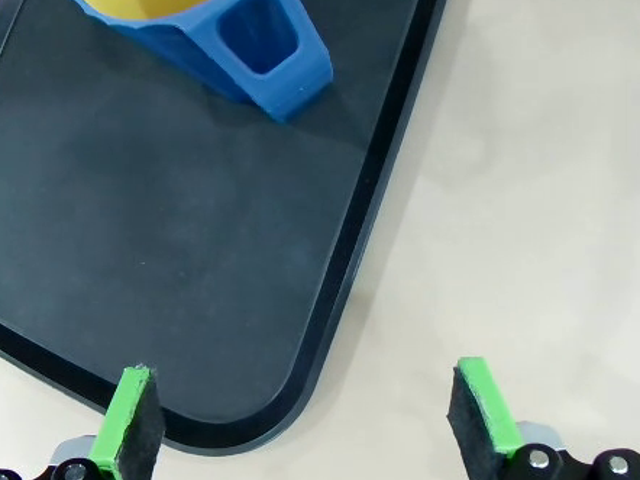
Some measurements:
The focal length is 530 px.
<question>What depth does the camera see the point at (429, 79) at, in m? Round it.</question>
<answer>about 0.25 metres</answer>
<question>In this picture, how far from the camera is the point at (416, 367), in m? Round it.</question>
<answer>about 0.25 metres</answer>
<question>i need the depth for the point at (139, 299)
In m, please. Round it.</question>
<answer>about 0.26 metres</answer>
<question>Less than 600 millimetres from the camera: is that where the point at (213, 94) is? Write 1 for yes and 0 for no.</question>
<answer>1</answer>
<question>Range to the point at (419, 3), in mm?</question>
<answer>about 249 millimetres</answer>
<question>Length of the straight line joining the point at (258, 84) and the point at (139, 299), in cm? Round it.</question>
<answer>about 13 centimetres</answer>
